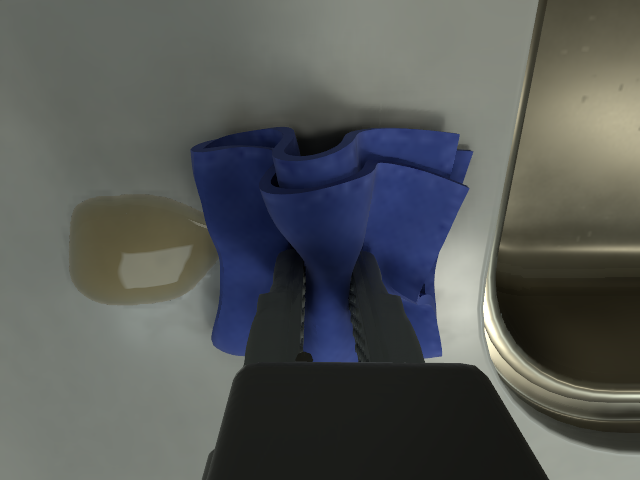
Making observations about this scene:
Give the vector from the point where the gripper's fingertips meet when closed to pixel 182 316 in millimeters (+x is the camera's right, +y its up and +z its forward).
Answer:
(-67, -24, 19)

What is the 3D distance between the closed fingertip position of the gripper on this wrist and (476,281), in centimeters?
7.2

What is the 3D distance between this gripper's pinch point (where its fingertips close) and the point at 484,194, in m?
0.074

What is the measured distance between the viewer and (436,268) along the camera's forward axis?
18.1 cm

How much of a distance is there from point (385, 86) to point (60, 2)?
119mm

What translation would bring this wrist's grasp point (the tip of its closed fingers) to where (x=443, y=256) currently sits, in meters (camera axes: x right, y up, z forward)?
(0.053, 0.005, 0.011)

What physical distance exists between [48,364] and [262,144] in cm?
15.4

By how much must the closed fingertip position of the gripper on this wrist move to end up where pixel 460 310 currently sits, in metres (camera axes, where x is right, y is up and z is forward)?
(0.064, -0.022, 0.021)

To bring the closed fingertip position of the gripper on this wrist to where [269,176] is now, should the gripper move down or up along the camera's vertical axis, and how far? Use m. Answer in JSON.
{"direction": "up", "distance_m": 0.033}

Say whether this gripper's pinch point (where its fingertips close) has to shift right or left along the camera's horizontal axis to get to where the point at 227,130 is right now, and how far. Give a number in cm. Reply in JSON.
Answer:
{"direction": "left", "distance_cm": 3.9}

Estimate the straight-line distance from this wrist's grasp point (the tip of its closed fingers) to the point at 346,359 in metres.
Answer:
0.038

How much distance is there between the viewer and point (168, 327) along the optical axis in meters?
0.189

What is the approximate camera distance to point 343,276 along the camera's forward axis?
0.136 metres

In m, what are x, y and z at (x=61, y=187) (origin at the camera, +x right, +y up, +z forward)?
(-0.106, 0.022, 0.164)

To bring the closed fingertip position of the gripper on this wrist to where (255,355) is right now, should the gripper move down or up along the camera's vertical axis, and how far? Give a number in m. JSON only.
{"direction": "down", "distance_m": 0.017}

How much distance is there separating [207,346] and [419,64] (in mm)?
156

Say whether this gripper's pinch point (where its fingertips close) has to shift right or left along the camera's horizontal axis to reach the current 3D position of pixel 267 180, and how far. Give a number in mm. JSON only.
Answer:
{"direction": "left", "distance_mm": 20}

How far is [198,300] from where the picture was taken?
184 millimetres

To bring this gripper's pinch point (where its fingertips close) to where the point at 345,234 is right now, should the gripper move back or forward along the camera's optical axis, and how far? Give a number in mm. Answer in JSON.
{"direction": "back", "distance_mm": 39}

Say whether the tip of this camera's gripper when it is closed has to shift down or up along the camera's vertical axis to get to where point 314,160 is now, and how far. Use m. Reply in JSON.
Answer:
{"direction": "up", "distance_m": 0.036}
